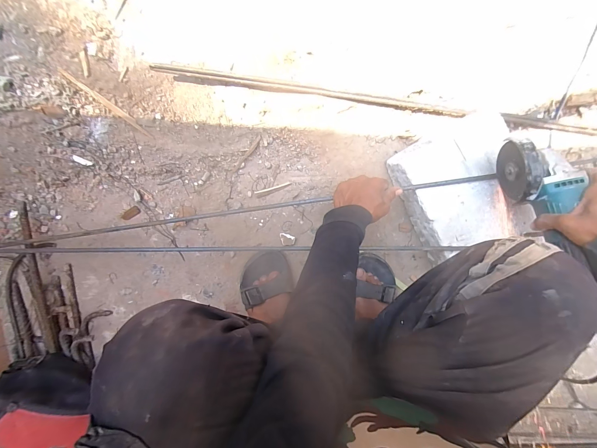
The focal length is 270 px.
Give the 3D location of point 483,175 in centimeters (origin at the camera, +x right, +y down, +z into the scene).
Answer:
(34.3, -9.0, 49.2)

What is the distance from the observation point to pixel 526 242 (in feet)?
0.90

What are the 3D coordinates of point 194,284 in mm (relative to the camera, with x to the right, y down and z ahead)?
(-222, 128, 567)

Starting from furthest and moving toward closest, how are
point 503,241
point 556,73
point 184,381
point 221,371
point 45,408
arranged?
point 556,73, point 45,408, point 503,241, point 221,371, point 184,381

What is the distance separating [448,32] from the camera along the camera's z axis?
49.5cm

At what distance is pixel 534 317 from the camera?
0.24m

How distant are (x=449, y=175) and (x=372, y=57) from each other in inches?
10.38

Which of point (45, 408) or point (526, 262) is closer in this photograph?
point (526, 262)

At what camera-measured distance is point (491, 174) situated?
0.49 meters

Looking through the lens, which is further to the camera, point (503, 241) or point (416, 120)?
point (416, 120)

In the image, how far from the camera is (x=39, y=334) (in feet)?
1.76

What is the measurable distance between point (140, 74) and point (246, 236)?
0.35 metres

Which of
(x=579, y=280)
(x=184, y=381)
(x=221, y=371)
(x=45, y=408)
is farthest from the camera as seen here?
(x=45, y=408)

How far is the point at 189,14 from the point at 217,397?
59.6 cm

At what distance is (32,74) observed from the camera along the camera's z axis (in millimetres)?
450

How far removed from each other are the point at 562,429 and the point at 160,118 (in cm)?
117.8

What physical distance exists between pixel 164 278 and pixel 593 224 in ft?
2.36

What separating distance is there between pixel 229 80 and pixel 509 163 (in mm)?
493

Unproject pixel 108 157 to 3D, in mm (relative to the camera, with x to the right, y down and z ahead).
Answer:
(-362, -127, 508)

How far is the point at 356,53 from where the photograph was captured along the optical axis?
19.34 inches

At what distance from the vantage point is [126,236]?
1.788 ft

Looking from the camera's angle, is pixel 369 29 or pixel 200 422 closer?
pixel 200 422

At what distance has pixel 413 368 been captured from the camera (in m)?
0.35
